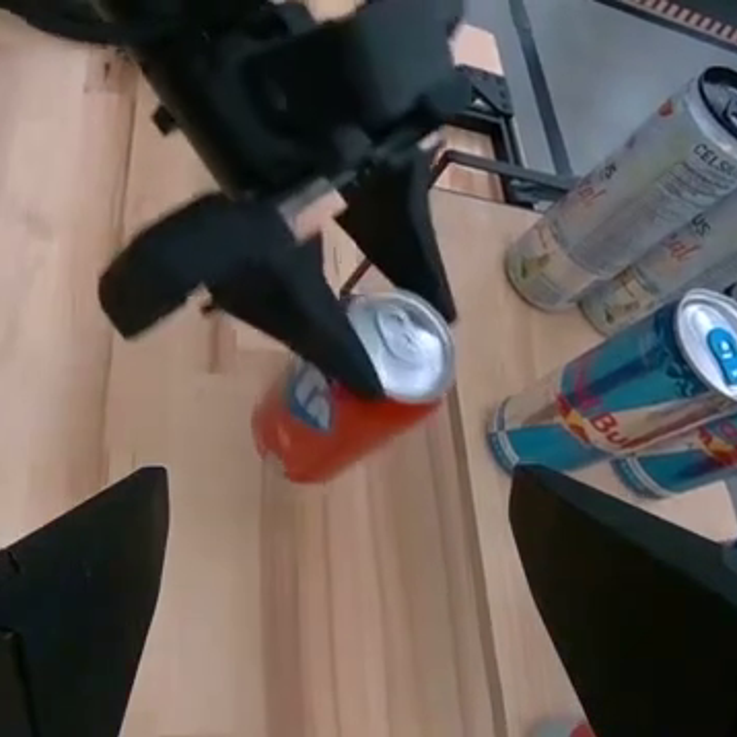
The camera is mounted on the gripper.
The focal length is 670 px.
Operator: how far do my fingers have to go to hit the white canned beverage @ <713, 134>, each way
A. left 193mm / up 52mm / forward 239mm
B. right 193mm / down 52mm / forward 239mm
C. right 193mm / up 52mm / forward 239mm
D. left 193mm / down 52mm / forward 239mm
Robot: C
Operator: How far is it, along the gripper's heading, from the fingertips to the red can @ <320, 429>?
A. 656mm
B. 187mm
C. 350mm
Robot: B
